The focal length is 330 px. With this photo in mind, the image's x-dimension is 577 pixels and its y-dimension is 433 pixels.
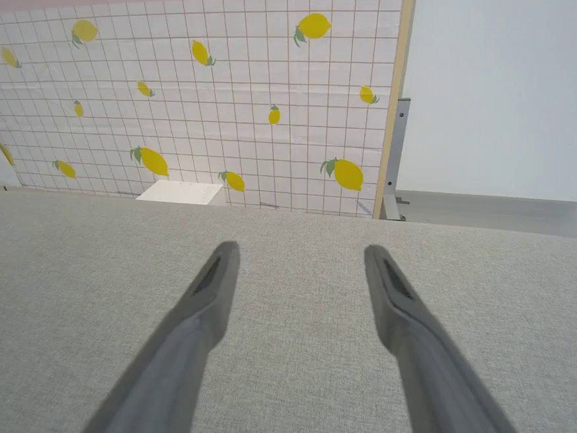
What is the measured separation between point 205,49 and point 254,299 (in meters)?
0.731

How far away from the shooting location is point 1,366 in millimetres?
236

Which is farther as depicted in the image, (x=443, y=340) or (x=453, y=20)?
(x=453, y=20)

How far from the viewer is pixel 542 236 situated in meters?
0.391

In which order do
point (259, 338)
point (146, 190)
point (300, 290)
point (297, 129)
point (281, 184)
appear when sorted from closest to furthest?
point (259, 338), point (300, 290), point (297, 129), point (281, 184), point (146, 190)

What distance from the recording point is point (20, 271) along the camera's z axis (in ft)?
1.076

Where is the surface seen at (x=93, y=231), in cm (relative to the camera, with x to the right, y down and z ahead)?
(-23.8, 1.9, 39.6)

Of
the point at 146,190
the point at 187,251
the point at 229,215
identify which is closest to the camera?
the point at 187,251

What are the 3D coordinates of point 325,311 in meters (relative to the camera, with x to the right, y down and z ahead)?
(0.032, 0.082, 0.279)

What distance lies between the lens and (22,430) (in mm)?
199

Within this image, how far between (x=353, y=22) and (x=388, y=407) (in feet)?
2.493

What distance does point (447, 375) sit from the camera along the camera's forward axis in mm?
64

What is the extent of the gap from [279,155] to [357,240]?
58.4 cm

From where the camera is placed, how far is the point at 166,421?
0.060 meters

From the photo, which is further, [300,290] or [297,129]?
[297,129]

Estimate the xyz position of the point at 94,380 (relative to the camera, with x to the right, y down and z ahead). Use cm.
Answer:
(-13.7, 11.7, 22.7)

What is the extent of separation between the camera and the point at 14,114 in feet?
3.309

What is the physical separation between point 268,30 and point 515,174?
85.8cm

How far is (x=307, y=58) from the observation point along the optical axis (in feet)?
2.546

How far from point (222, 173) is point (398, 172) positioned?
1.877ft

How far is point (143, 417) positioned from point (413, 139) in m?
1.081

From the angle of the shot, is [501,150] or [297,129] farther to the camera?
[501,150]

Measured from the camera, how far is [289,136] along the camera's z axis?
0.883 meters
